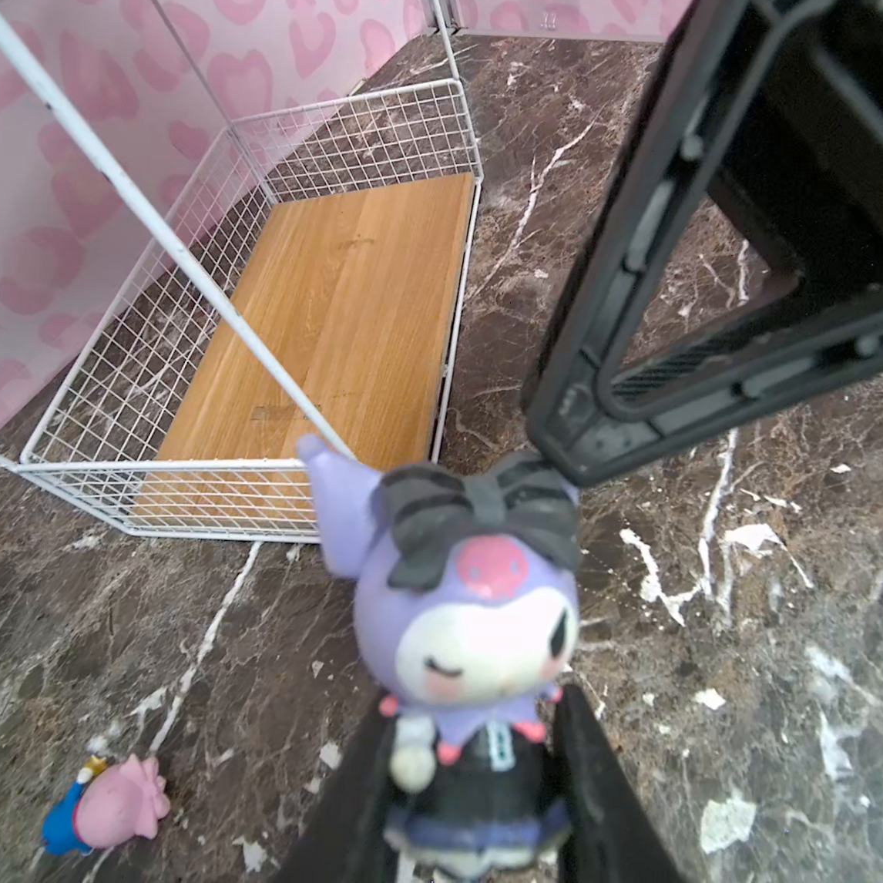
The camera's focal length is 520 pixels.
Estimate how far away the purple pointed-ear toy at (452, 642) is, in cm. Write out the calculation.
Real size ~ 3.2 cm
Opposite edges: (365, 662), (578, 614)
Size in the image = sqrt((578 - 365)**2 + (662 - 614)**2) = 218 px
Depth = focal length * real size / size in the image = 520 * 3.2 / 218 = 7.6 cm
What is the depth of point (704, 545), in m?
0.246
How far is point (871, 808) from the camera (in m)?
0.185
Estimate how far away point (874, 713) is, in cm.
19.9
